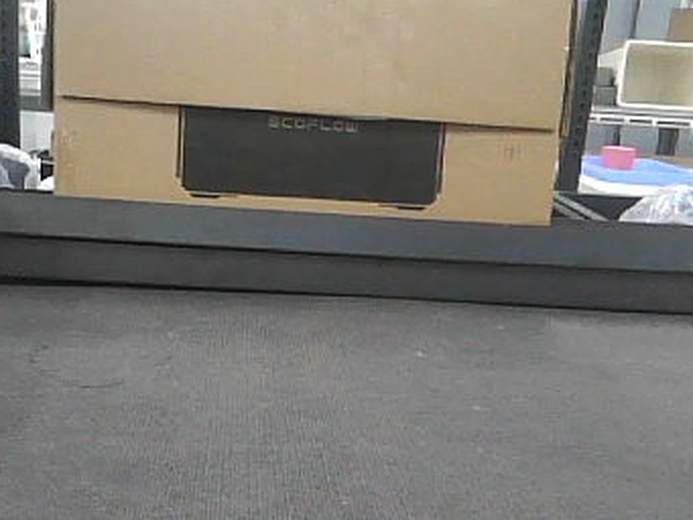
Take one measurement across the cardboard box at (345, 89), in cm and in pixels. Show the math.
Physical size ≈ 45.6 cm
Edges: (46, 68), (561, 105)
Apparent size = √((561 − 46)² + (105 − 68)²) = 516 px
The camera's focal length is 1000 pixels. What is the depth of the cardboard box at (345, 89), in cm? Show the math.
Depth = focal length × physical size / apparent size = 1000 × 45.6 / 516 = 88.4 cm
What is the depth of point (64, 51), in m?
0.856
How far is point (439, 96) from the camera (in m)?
0.865
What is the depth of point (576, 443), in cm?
61.5
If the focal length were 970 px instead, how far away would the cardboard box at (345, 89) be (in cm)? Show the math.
Depth = focal length × physical size / apparent size = 970 × 45.6 / 516 = 85.7 cm
